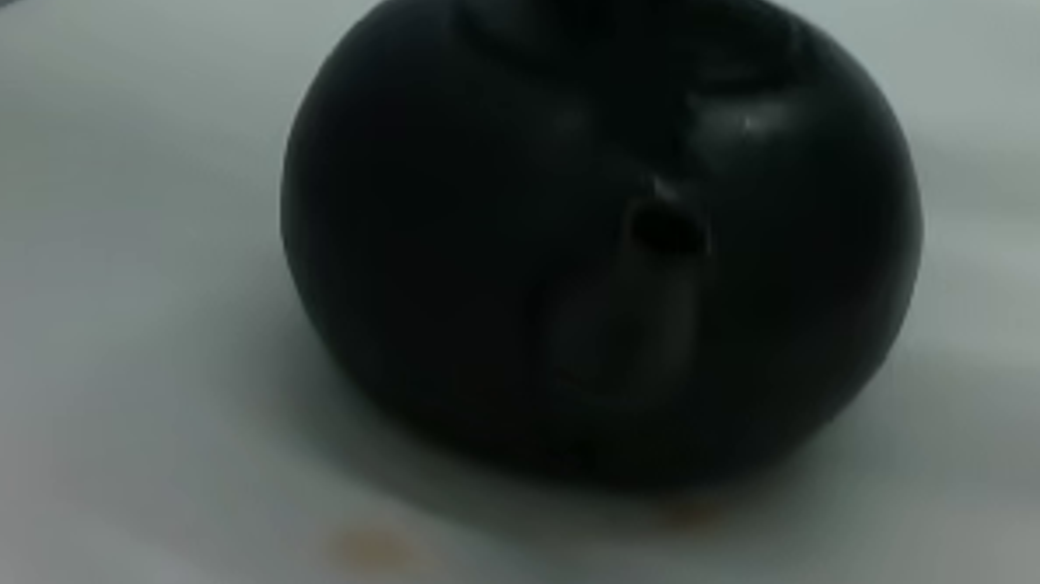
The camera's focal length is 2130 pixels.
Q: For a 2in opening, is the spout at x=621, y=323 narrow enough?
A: yes
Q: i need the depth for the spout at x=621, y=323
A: 36cm
